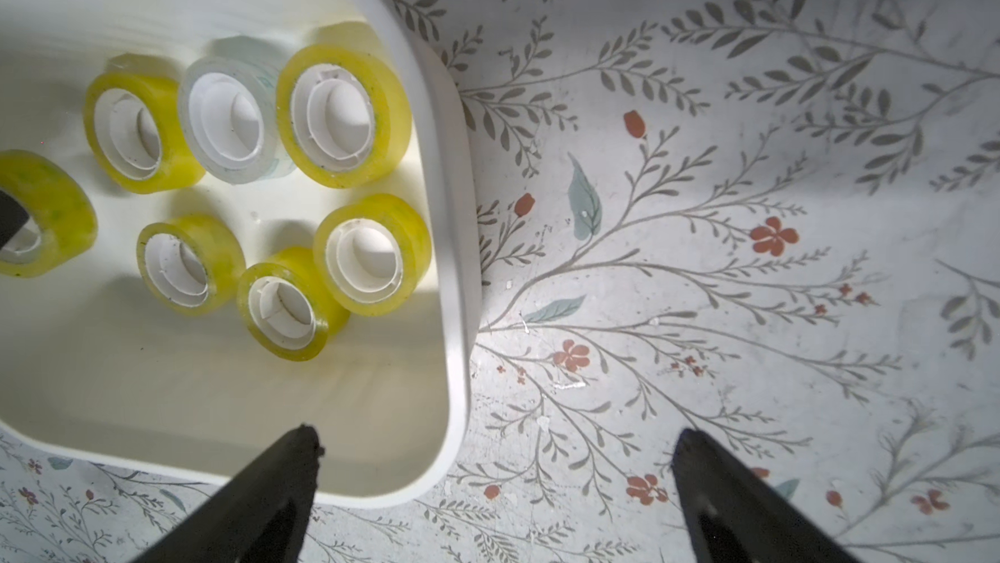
The side offset from the fingertips to the yellow roll at 342,101 works out to 6.5 centimetres left.
The up/down move of the end effector in its own frame that lines it up with the yellow roll at 342,101 is 6.5 centimetres up.
In the gripper's forward direction, the gap from the tips to the yellow roll at 342,101 measures 9.4 centimetres.
